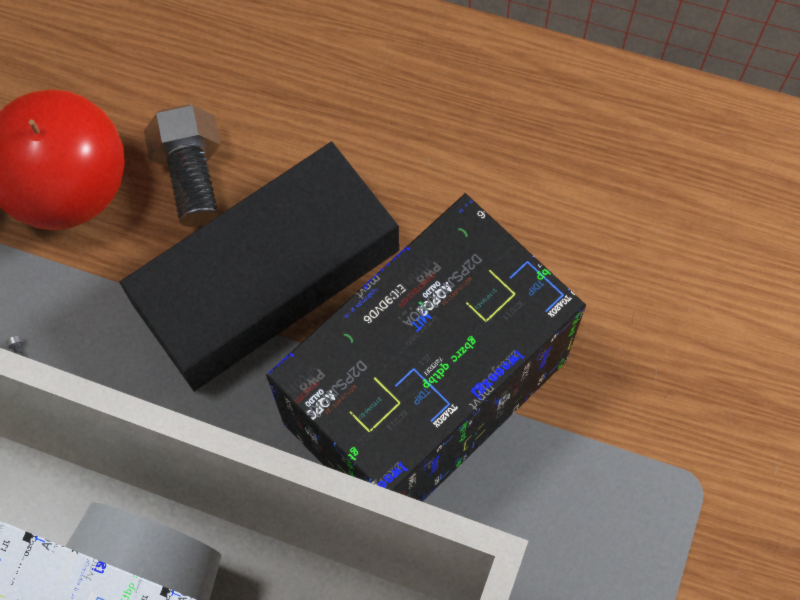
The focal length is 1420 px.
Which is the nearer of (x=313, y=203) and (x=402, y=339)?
(x=402, y=339)

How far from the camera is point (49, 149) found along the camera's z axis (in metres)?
0.657

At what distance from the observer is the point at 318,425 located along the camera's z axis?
0.586 m

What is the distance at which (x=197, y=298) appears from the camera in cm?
65.9

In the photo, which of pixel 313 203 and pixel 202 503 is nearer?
pixel 202 503

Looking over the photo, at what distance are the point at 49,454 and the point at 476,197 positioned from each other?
0.794ft

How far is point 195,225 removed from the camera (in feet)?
2.299

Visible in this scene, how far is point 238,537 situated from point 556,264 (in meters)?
0.203

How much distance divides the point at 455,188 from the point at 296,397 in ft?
0.569

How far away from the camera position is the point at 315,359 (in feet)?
1.952

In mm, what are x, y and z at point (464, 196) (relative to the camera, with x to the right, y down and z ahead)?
(28, -45, 618)

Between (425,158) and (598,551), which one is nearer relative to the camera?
(598,551)

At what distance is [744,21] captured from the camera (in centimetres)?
99.2

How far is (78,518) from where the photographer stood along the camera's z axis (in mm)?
659

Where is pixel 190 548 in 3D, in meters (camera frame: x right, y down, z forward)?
(-0.087, 0.103, 0.588)

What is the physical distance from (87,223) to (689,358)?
0.997ft

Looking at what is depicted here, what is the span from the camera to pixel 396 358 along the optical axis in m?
0.595

